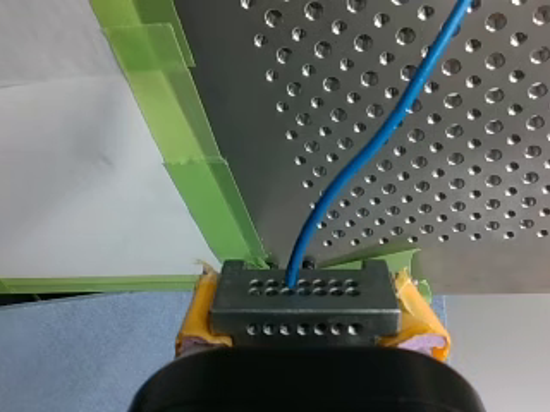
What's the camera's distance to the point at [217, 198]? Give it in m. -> 0.361
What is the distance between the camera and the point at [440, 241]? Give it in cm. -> 35.2
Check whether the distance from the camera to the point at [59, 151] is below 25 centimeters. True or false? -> false
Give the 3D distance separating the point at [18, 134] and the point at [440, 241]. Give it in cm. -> 29.5
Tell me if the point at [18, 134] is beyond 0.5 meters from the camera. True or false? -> false
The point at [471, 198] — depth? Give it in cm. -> 31.7
